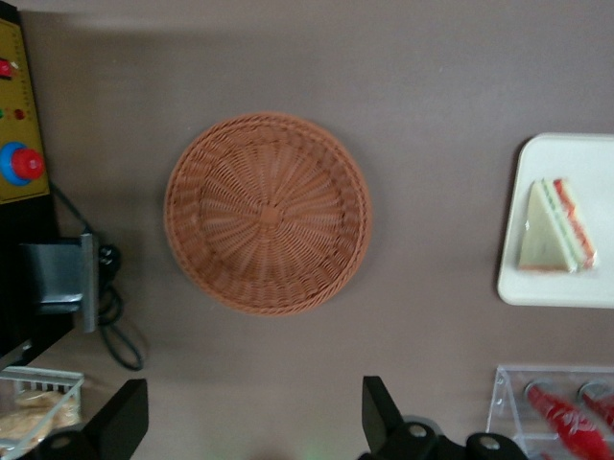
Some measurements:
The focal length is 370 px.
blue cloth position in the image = Blue cloth not visible.
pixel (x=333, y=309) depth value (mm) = 615
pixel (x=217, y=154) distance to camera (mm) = 535
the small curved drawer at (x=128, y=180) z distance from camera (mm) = Not in frame.
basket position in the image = (x=267, y=213)
